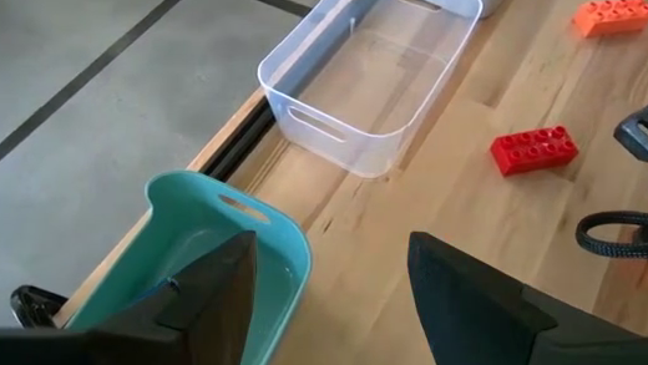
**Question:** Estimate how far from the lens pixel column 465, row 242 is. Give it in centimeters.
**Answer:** About 35.1 cm.

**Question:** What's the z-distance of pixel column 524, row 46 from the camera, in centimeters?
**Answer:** About 46.0 cm.

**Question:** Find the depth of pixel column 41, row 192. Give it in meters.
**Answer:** About 1.339 m.

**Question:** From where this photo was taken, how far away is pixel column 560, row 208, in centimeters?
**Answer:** About 36.3 cm.

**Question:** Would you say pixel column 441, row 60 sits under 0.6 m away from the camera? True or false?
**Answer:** True.

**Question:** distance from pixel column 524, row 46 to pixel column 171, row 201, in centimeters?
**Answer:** About 40.9 cm.

